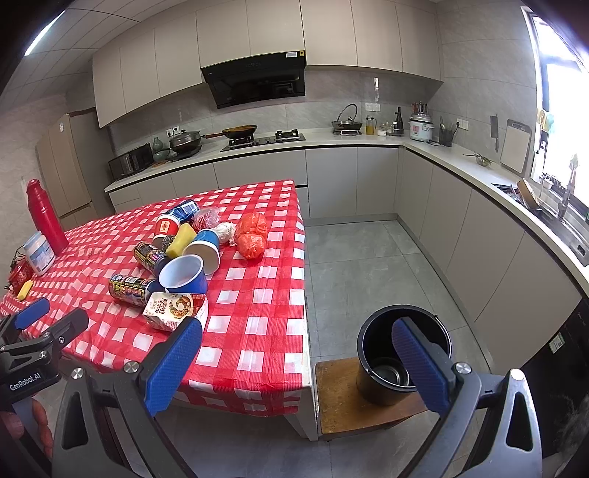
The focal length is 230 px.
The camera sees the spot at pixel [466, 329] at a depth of 1.09 m.
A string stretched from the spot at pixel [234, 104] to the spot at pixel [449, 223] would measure 2.14 m.
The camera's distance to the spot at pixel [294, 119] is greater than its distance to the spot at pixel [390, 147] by 0.33 m.
